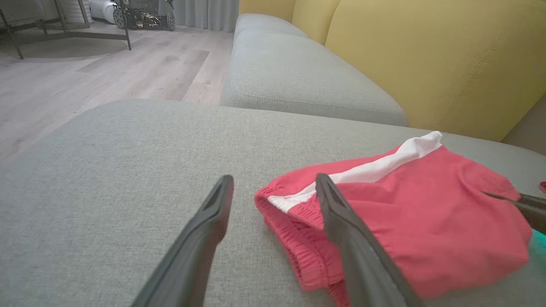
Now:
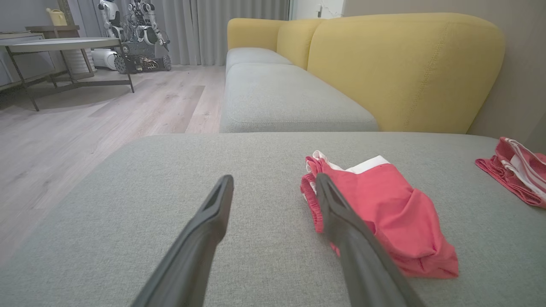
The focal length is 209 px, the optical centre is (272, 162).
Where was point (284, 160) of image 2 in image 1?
[304, 154]
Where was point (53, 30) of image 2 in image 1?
out of view
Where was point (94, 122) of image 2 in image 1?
[82, 77]
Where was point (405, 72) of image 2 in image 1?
[451, 60]
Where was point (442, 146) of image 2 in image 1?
[496, 158]
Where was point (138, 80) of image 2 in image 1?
[137, 37]
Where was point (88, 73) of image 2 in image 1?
[83, 24]
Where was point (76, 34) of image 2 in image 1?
out of view
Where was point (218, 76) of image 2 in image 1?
[224, 43]
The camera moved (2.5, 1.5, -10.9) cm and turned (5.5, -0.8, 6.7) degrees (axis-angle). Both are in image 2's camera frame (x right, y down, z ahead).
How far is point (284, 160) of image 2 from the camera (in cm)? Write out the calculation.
In image 1: (304, 154)
Lens distortion: small
Without the rotation = (304, 154) rotated by (-5.5, 0.8, -6.7) degrees = (307, 170)
Parallax in x = 307 − 284 = 23 px
Pixels from centre = 307 − 272 = 35 px
Depth = (focal length × move right − pixels from centre × move ahead) / parallax = (209 × 2.5 − 35 × (-10.9)) / 23 = (522.5 − (-381.5)) / 23 = 904 / 23 = 39.3 cm
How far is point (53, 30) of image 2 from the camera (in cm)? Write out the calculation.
In image 1: out of view, so can't triangulate
Estimated depth ≈ 189.2 cm
